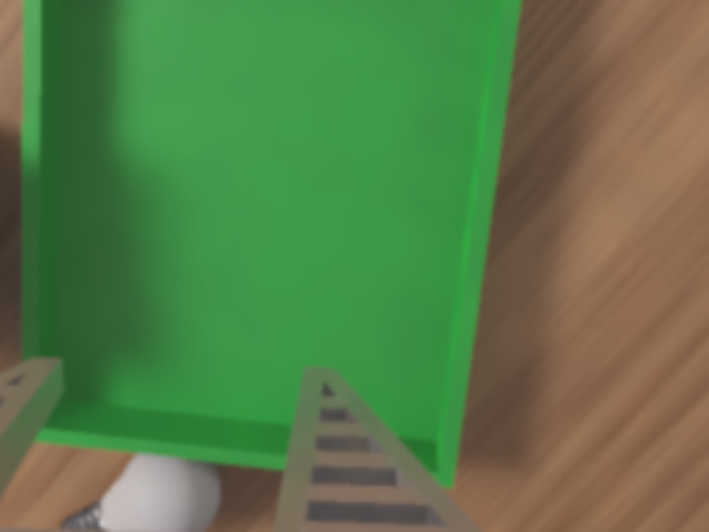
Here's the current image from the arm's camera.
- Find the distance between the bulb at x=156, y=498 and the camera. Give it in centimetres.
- Estimated at 24.2 centimetres.
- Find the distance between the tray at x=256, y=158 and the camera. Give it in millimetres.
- Maybe 229 millimetres.
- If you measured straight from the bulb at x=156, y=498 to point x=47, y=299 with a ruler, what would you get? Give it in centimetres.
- roughly 5.3 centimetres
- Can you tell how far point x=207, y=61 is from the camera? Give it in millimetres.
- The depth is 220 millimetres.
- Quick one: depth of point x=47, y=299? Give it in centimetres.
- 23.8 centimetres, roughly.
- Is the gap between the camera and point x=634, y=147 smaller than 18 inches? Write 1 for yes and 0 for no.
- 1
